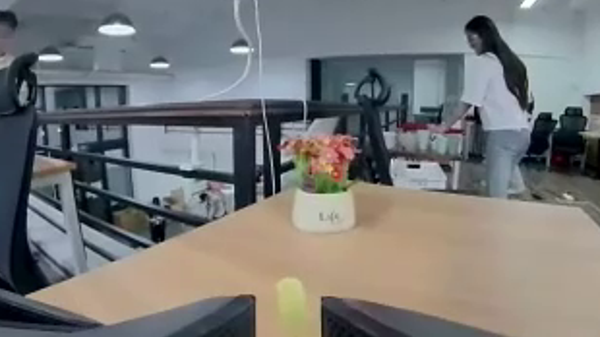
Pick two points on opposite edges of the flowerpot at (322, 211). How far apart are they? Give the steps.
Real span: about 11.6 cm
Endpoints: (293, 211), (355, 211)
Span in pixels = 355 - 293 = 62 px
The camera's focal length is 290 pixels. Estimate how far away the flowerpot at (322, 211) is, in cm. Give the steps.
Depth = focal length * real span / span in pixels = 290 * 11.6 / 62 = 54.3 cm
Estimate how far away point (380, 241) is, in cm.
49.5
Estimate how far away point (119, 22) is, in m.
3.532
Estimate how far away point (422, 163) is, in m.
1.469
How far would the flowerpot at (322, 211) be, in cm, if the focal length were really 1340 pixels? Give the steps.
Depth = focal length * real span / span in pixels = 1340 * 11.6 / 62 = 250.7 cm
